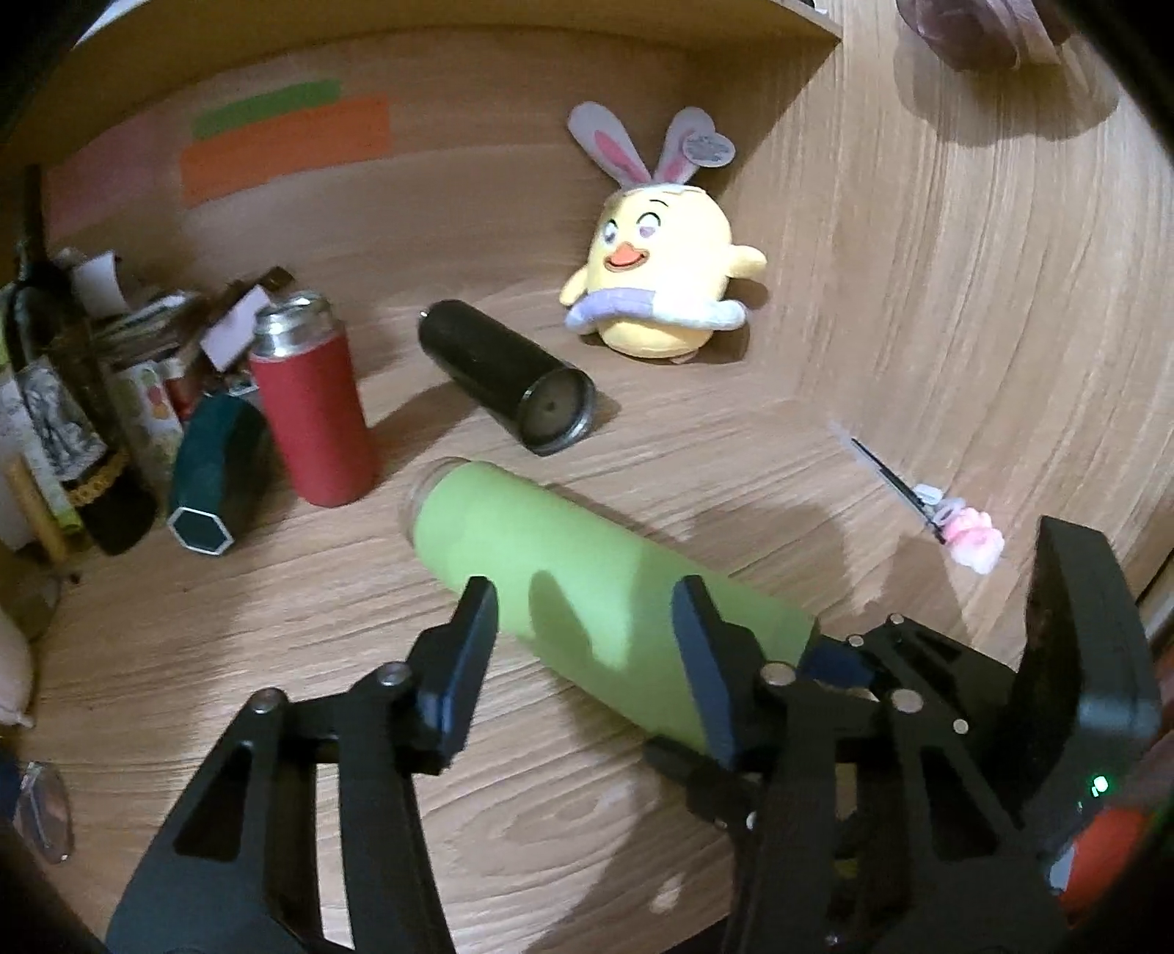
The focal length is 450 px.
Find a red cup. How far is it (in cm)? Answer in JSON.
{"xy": [312, 410], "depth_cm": 21.5}
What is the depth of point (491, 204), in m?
0.388
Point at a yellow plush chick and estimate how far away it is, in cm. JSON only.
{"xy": [660, 271], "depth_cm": 35.7}
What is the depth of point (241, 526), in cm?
22.3
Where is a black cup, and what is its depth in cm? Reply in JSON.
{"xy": [507, 374], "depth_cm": 28.4}
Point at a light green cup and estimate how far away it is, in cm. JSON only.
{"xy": [579, 579], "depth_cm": 15.3}
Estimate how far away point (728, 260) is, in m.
0.356
